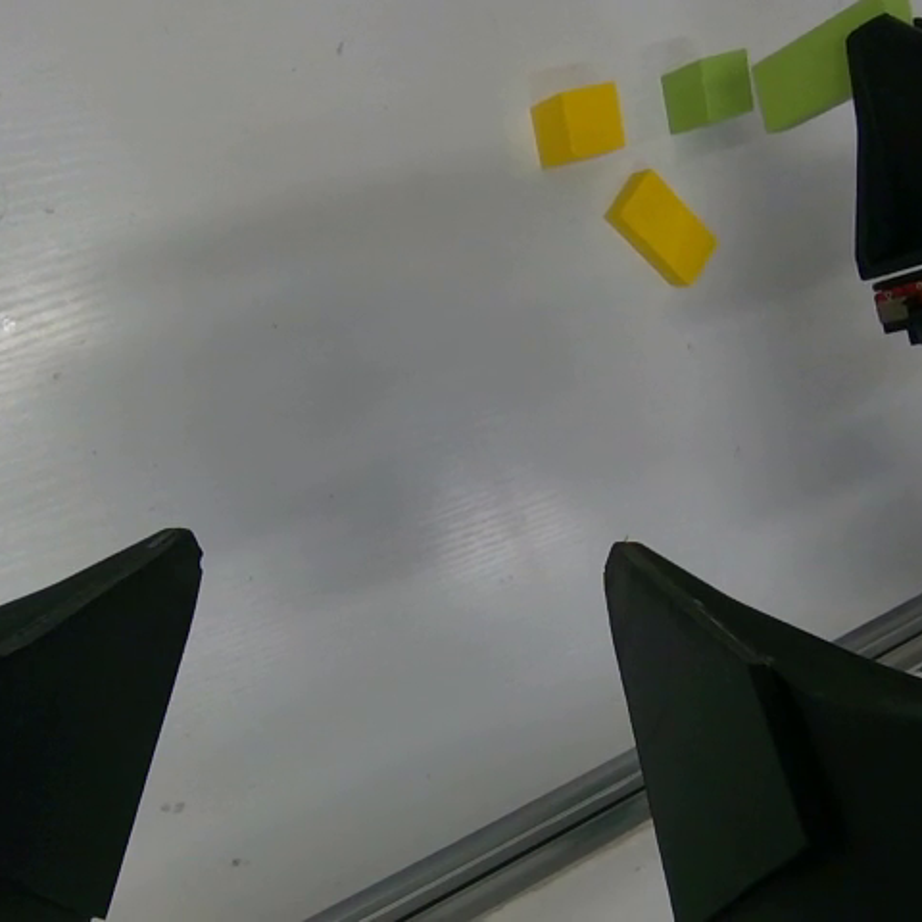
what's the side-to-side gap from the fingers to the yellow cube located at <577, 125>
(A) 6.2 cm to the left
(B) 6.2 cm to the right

B

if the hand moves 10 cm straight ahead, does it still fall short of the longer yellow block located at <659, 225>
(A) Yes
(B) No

A

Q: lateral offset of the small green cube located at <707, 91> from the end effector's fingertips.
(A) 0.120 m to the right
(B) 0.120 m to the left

A

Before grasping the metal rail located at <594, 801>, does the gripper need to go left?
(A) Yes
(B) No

B

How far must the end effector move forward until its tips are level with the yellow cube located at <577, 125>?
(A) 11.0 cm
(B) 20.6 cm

B

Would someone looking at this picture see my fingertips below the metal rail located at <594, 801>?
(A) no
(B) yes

A

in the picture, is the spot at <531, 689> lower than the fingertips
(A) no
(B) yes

B

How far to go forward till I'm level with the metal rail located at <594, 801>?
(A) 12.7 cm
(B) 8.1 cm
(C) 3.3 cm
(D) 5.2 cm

C

